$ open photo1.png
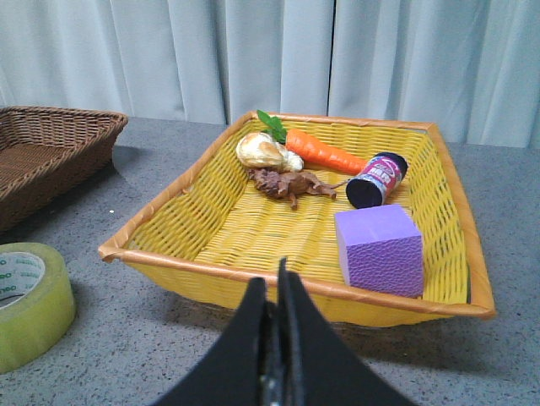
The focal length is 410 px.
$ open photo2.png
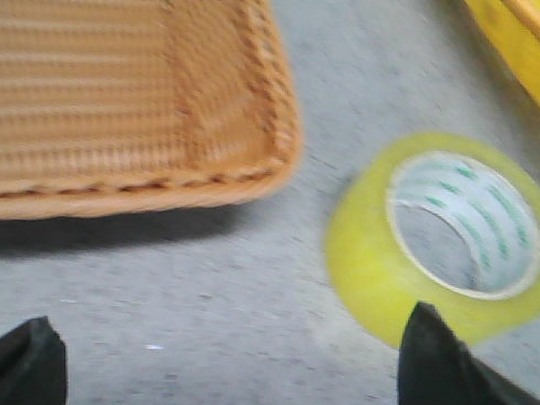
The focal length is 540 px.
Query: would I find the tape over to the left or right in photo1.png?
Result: left
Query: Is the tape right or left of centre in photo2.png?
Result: right
